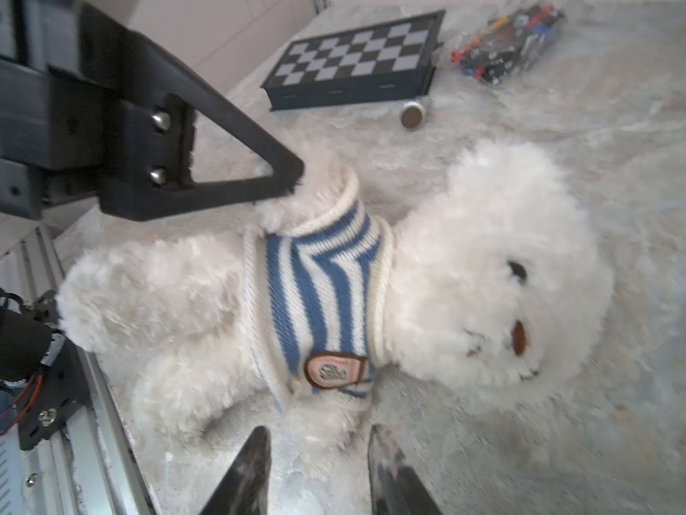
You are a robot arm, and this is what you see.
the spot at pixel x=45, y=107 vs the spot at pixel x=510, y=183 nearer	the spot at pixel x=45, y=107
dist the spot at pixel x=45, y=107 to the spot at pixel x=510, y=183	19.6 centimeters
measured distance the spot at pixel x=348, y=347 to the spot at pixel x=638, y=174	28.7 centimeters
farther one between the spot at pixel x=638, y=174 and the spot at pixel x=348, y=347	the spot at pixel x=638, y=174
more remote of the spot at pixel x=360, y=475 and the spot at pixel x=470, y=109	the spot at pixel x=470, y=109
the spot at pixel x=470, y=109–the spot at pixel x=564, y=55 distance	11.8 centimeters
the spot at pixel x=564, y=55 z-depth	37.7 centimeters
